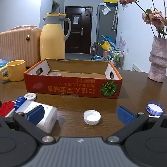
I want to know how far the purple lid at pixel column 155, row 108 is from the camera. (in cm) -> 29.9 cm.
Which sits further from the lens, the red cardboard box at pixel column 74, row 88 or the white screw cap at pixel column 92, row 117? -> The red cardboard box sits farther back.
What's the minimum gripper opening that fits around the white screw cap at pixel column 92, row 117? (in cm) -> The white screw cap at pixel column 92, row 117: about 4.2 cm.
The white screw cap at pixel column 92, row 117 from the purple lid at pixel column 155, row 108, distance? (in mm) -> roughly 219 mm
